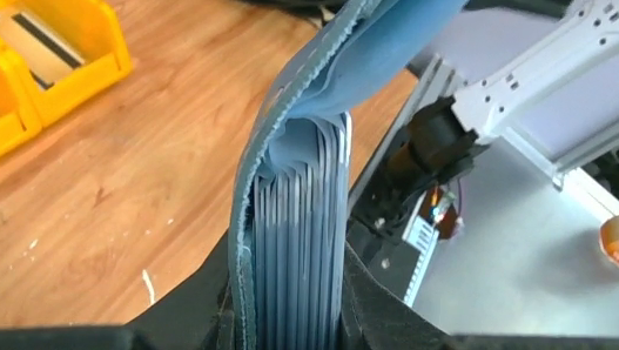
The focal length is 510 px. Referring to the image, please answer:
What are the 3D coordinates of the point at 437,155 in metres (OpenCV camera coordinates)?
(0.144, -0.022, 0.576)

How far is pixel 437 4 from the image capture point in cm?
9.3

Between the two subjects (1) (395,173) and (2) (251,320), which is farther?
(1) (395,173)

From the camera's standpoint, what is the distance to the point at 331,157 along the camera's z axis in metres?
0.099

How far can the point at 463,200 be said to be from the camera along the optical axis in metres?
0.742

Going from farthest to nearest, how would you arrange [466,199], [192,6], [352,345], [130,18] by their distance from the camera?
[466,199] > [192,6] > [130,18] > [352,345]

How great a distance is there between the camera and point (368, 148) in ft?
2.281

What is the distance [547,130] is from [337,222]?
881mm

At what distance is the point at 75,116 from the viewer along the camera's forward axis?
511mm

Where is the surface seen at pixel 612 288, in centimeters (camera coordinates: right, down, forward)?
(48.2, 18.0, 81.0)

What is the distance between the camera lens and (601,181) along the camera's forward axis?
241.9 cm

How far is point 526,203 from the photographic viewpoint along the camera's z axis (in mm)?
814

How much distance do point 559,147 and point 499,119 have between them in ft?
1.372

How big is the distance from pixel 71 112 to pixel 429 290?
1.492 feet

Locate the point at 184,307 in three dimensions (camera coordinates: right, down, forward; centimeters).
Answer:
(-2.2, 2.4, 9.0)

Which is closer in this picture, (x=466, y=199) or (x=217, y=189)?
(x=217, y=189)

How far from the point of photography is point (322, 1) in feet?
2.378

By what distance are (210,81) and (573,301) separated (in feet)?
1.982

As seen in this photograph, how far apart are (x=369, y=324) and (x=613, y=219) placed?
0.904 m

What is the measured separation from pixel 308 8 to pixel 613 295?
65.0 centimetres

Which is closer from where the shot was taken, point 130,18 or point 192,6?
point 130,18

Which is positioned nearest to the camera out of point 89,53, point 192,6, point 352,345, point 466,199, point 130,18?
point 352,345

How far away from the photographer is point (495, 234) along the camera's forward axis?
0.737 m
